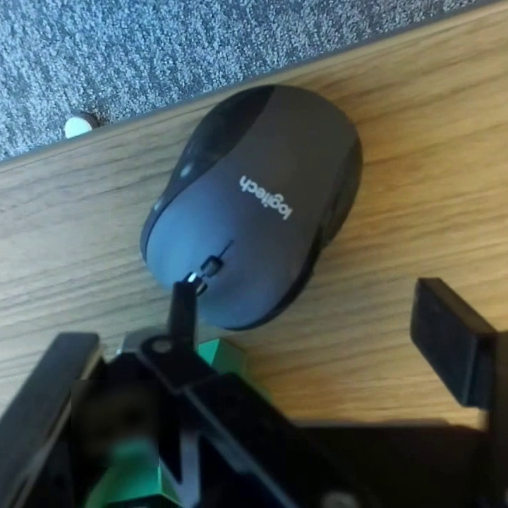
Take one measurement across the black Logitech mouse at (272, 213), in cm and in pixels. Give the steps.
Actual span ≈ 6.1 cm
Edges: (180, 156), (325, 246)
Apparent span = √((325 − 180)² + (246 − 156)²) = 171 px
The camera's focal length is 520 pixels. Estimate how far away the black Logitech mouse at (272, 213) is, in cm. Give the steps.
Depth = focal length × actual span / apparent span = 520 × 6.1 / 171 = 18.5 cm
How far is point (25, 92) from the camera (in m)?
1.04
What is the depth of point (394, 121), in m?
0.19
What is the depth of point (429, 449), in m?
0.09
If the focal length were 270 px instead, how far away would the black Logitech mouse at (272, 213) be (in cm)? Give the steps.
Depth = focal length × actual span / apparent span = 270 × 6.1 / 171 = 9.6 cm
